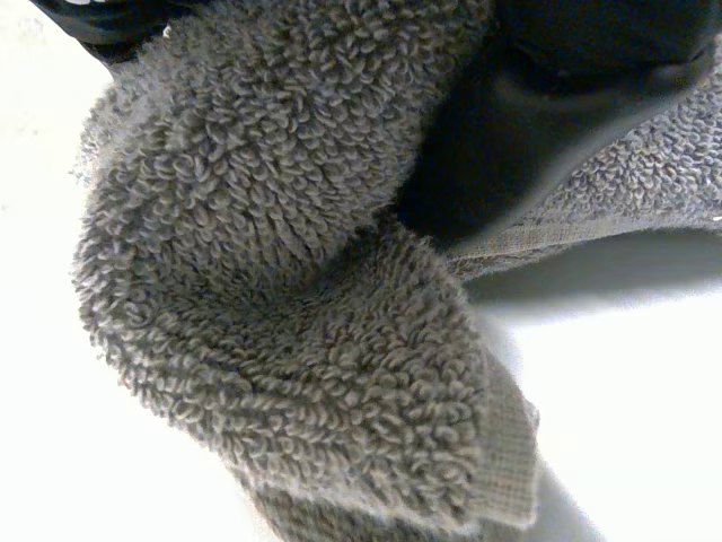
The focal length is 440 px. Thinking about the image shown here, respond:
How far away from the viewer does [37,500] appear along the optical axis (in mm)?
245

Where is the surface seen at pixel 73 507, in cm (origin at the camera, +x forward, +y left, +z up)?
(24.0, 15.7, -12.7)

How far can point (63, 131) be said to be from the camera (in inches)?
23.59

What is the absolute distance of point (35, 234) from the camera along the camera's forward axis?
457 mm

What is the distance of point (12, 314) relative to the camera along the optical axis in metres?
0.363

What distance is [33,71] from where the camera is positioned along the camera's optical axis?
1.829 feet

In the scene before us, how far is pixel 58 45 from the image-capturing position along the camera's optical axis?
556 mm

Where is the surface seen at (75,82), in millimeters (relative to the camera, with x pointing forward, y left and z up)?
(580, 380, 254)

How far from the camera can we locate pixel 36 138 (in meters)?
0.589

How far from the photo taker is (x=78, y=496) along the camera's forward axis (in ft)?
0.800

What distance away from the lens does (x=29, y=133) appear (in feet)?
1.916
